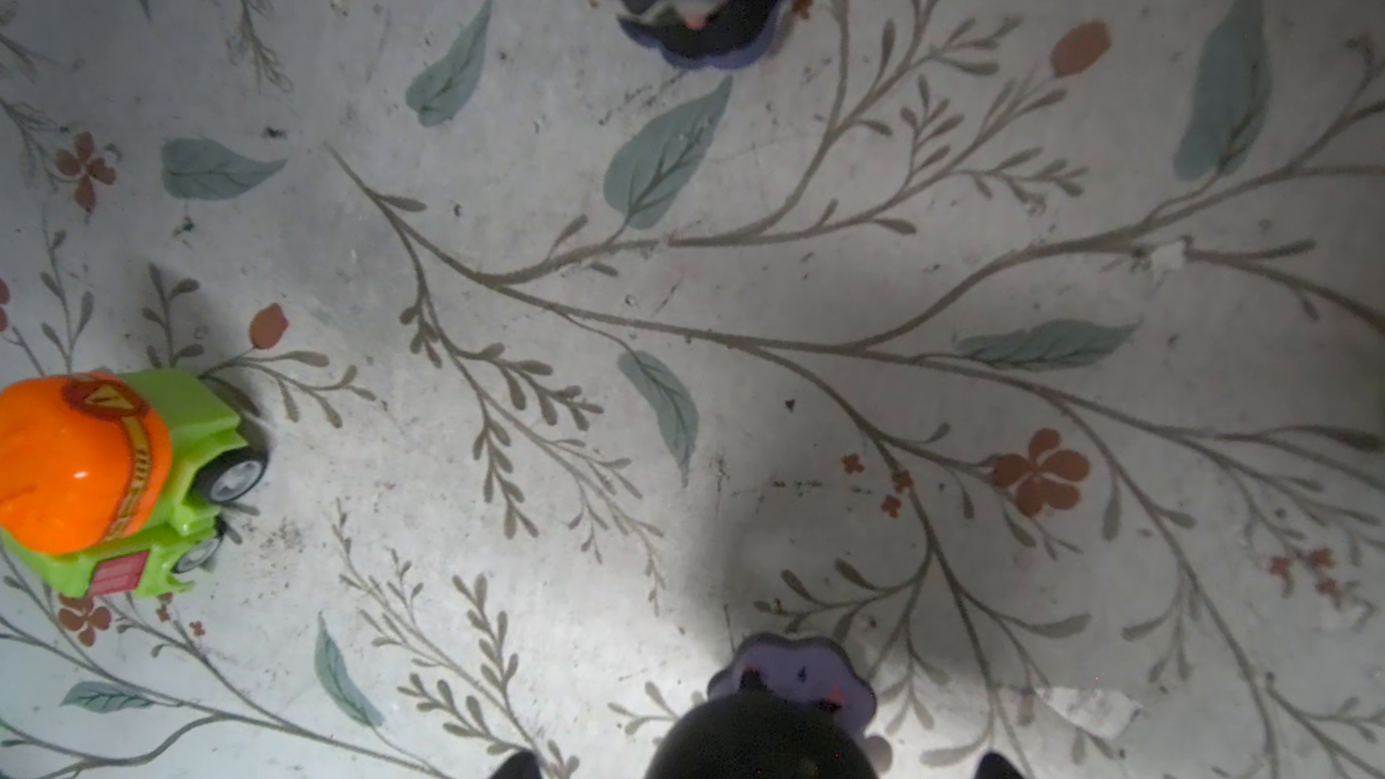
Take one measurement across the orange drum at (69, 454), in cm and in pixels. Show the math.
Real span ≈ 3.0 cm
Edges: (59, 376), (83, 549)
Span in the image = √((83 − 59)² + (549 − 376)²) = 175 px
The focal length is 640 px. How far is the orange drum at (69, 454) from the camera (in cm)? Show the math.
Distance from the camera = focal length × real span ÷ span in the image = 640 × 3.0 ÷ 175 = 11.0 cm
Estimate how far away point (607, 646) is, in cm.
13.8
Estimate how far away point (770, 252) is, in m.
0.12
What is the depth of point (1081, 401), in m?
0.11
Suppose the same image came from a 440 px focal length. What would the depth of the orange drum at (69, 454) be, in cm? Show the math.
Distance from the camera = focal length × real span ÷ span in the image = 440 × 3.0 ÷ 175 = 7.5 cm
